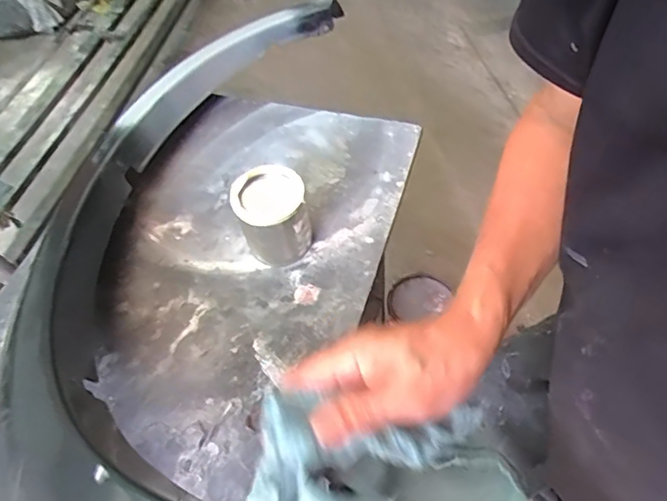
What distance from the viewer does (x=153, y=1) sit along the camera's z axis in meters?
1.86

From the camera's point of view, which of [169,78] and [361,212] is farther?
[169,78]

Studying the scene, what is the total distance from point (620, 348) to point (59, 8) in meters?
2.60

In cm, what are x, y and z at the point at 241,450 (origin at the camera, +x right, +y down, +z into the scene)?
(-11.5, 24.8, 64.6)

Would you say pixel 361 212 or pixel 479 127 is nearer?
pixel 361 212

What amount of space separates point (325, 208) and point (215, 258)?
0.20 meters

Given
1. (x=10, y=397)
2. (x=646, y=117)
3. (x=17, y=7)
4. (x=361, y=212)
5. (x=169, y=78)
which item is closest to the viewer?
(x=646, y=117)

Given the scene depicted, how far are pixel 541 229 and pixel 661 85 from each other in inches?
6.61

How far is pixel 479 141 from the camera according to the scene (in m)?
2.11

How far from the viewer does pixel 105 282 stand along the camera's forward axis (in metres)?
0.79

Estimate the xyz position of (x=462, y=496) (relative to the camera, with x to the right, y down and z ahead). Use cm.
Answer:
(9.2, 17.5, 37.5)

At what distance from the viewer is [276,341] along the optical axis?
74.0cm

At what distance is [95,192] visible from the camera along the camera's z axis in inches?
31.23

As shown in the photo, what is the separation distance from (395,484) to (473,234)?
1.70 meters

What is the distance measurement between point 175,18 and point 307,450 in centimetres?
227.8

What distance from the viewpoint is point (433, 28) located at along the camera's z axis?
2.42m

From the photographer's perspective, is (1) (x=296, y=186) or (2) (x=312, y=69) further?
(2) (x=312, y=69)

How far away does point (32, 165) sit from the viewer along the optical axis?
138.1 cm

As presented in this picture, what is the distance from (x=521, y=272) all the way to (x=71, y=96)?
5.271ft

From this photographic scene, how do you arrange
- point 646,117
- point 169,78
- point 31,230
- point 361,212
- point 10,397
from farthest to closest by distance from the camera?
point 31,230 > point 169,78 > point 361,212 > point 10,397 > point 646,117

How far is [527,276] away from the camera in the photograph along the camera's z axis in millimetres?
374

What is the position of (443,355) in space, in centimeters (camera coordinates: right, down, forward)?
(6.8, 6.5, 32.4)

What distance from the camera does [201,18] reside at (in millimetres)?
2311
